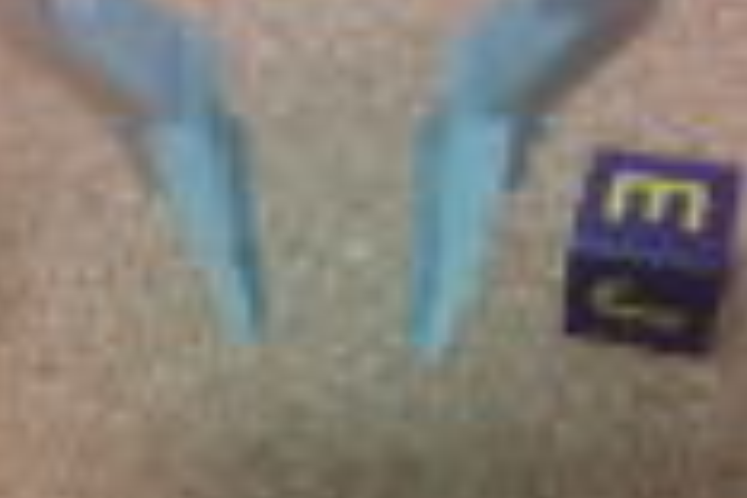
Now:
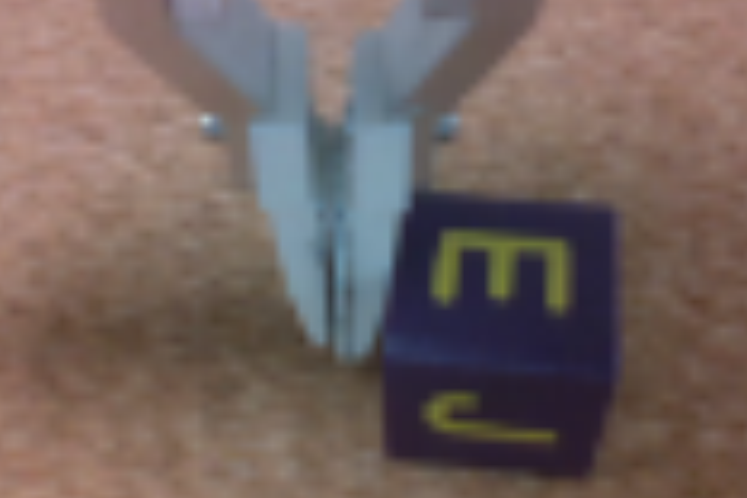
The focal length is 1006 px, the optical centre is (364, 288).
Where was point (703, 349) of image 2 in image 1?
out of view
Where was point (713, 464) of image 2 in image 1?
out of view
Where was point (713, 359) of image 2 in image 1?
out of view
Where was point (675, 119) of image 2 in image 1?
out of view
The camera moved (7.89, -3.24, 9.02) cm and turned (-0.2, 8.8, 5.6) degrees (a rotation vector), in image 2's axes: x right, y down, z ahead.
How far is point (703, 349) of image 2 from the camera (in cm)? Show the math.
Match in image 1: out of view, so can't triangulate
Depth by eye ≈ 18.8 cm
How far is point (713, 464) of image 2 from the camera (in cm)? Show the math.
Match in image 1: out of view, so can't triangulate
Depth by eye ≈ 17.5 cm
